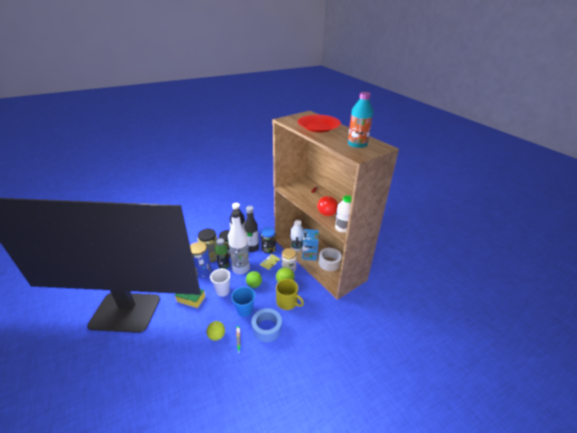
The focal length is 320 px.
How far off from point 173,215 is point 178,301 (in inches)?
18.89

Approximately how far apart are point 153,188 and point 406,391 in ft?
5.422

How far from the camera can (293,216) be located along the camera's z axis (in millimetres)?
1528

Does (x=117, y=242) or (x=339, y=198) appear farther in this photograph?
(x=339, y=198)

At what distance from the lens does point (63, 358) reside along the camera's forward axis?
1056 mm

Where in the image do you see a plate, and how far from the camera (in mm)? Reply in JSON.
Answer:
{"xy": [318, 123], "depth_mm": 1157}

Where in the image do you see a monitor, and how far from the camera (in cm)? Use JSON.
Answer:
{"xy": [102, 253], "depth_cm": 101.9}

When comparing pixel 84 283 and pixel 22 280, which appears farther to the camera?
pixel 22 280

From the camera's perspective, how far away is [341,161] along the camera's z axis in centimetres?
122.9

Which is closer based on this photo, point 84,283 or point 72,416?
point 72,416

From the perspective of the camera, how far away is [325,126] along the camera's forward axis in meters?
1.129

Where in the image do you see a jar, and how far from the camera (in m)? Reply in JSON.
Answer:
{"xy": [288, 259], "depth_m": 1.323}

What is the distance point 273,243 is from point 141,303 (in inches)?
23.04

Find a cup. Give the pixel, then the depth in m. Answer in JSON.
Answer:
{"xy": [221, 277], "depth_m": 1.286}

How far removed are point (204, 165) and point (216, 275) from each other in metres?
1.100

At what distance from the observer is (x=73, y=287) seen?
112.7cm

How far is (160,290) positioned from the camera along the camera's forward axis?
111.1 centimetres

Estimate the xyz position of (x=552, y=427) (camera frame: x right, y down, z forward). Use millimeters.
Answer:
(757, 604, 913)

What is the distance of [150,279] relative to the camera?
1.080 metres

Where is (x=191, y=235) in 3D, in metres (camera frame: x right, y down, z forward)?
(-0.477, 0.095, 1.568)

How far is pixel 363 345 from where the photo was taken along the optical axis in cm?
110.8
